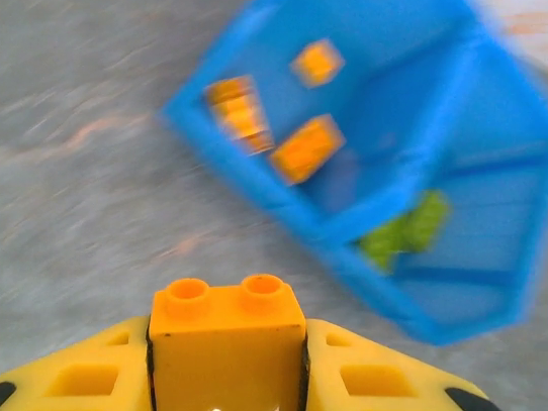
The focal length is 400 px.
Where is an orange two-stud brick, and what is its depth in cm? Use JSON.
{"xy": [225, 331], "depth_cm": 7.7}
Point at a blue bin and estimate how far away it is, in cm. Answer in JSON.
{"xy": [482, 217], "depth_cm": 38.3}
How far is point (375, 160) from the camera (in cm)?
30.0
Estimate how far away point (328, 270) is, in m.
0.368
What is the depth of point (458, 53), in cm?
31.3
